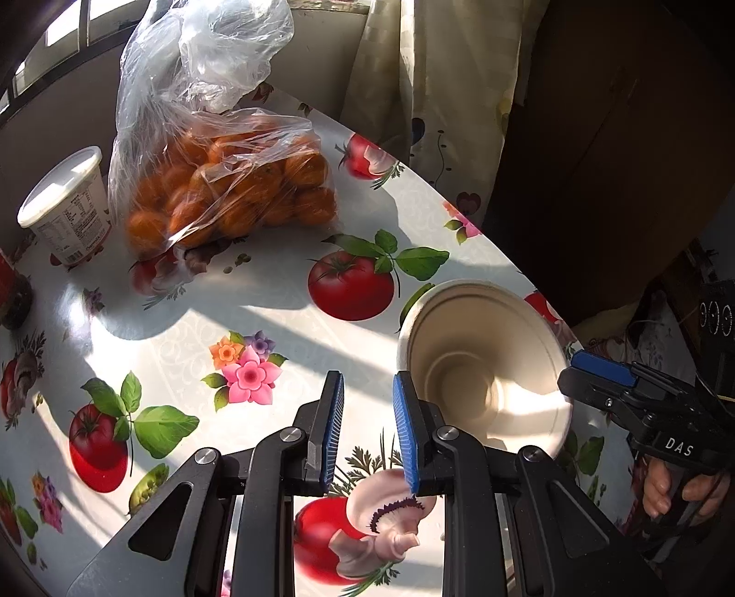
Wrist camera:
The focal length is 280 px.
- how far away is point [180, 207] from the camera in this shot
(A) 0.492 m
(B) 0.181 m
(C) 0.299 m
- B
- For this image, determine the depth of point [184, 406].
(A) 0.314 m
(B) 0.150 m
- B
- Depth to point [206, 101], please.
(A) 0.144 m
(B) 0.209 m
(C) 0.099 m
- A
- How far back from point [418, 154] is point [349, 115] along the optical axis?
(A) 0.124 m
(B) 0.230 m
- A
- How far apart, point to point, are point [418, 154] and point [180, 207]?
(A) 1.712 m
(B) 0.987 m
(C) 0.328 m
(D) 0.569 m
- C
